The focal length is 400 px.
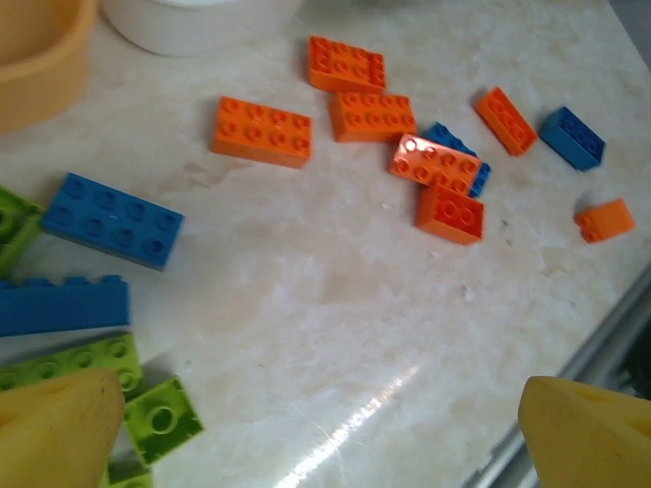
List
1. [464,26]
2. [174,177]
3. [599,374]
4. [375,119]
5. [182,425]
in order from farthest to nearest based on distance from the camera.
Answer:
1. [464,26]
2. [599,374]
3. [375,119]
4. [174,177]
5. [182,425]

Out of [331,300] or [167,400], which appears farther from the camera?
[331,300]

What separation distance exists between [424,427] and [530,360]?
11.7cm

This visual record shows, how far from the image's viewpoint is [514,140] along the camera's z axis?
1.186ft

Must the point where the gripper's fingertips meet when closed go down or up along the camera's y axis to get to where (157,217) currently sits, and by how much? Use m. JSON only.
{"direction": "up", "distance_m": 0.051}

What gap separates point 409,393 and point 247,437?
114mm

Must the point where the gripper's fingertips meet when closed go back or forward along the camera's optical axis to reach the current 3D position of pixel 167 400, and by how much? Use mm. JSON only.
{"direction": "forward", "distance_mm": 109}

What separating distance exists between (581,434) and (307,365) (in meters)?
0.193

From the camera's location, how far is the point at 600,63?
0.478 metres

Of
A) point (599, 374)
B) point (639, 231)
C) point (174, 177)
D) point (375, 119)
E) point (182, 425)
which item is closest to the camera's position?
point (182, 425)

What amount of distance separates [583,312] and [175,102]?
1.261ft

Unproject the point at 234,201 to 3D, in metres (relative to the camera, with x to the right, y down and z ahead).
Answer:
(-0.055, -0.030, 0.261)

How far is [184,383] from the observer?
0.224 meters

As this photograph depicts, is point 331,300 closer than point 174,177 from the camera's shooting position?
No

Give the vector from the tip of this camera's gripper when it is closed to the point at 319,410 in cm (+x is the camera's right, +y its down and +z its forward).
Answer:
(0.0, 6.8, 15.6)

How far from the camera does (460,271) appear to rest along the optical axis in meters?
0.319

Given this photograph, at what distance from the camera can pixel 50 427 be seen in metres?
0.070

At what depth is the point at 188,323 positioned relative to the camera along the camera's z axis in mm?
233

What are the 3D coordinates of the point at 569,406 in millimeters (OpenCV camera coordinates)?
(49, 31, 77)

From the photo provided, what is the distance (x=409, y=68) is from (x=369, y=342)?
24.0 centimetres

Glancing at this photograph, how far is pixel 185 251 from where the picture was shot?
9.51 inches

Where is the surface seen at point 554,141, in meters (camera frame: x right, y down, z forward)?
(0.234, -0.105, 0.392)

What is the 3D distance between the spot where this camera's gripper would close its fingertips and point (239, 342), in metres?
0.157

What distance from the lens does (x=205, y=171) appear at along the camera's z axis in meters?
0.258

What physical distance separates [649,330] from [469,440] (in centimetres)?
24.9

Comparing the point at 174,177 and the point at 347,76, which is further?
the point at 347,76

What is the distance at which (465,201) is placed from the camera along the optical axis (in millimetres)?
311
